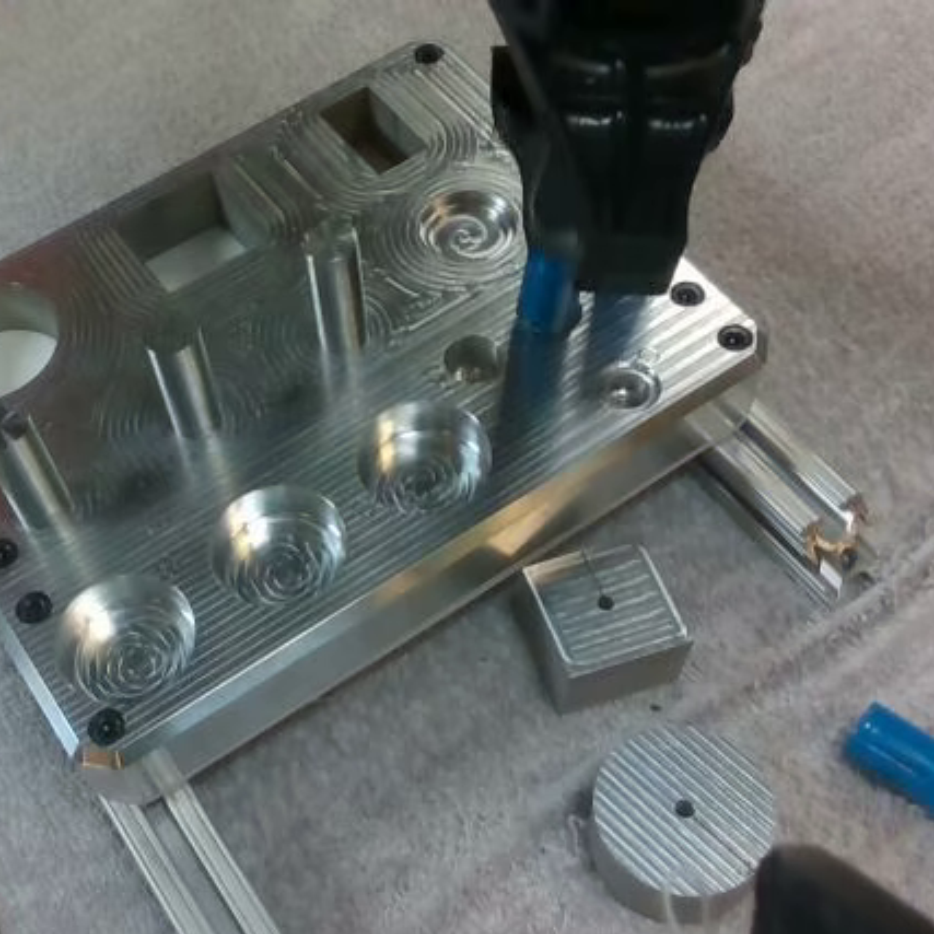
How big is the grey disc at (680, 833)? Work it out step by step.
Physical span ≈ 5.3 cm
Edge pixels: (673, 917), (691, 727)
Apparent span = √((691 − 673)² + (917 − 727)²) = 191 px
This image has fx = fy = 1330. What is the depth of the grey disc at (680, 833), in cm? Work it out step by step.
Distance = focal length × physical span ÷ apparent span = 1330 × 5.3 ÷ 191 = 36.9 cm
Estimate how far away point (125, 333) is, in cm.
43.5
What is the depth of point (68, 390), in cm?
42.5
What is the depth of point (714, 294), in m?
0.419
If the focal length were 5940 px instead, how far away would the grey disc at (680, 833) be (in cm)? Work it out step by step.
Distance = focal length × physical span ÷ apparent span = 5940 × 5.3 ÷ 191 = 164.8 cm
